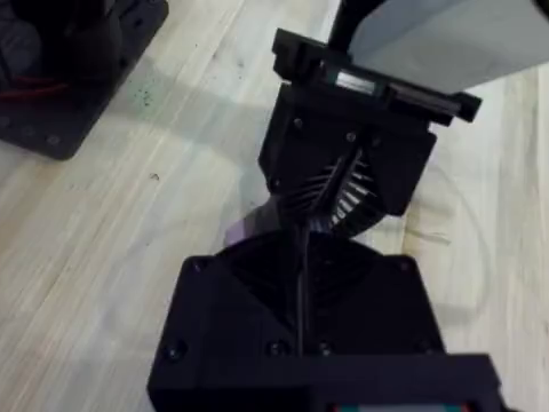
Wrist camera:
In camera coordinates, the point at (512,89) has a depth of 19.3 inches.
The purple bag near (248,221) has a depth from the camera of 12.6 inches.
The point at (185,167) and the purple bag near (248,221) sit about 3.3 inches from each other.
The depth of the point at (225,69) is 16.5 inches.
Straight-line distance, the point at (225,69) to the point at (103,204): 7.1 inches.
